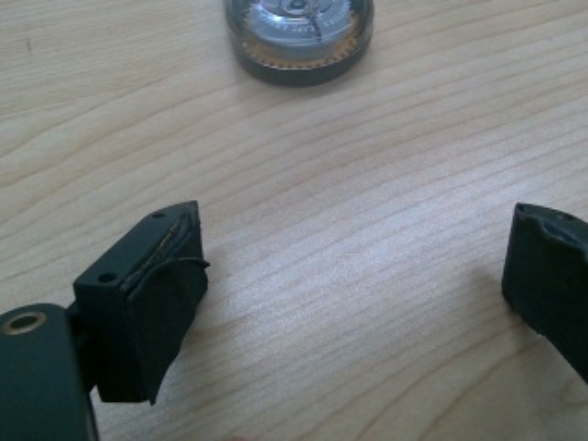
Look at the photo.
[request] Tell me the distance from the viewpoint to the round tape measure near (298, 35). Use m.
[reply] 0.123 m
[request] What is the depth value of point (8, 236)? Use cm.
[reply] 11.4 cm
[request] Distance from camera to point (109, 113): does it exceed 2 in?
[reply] Yes
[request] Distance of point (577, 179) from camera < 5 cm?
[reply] No
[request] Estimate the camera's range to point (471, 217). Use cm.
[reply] 10.9 cm
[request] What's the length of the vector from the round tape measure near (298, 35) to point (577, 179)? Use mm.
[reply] 94 mm
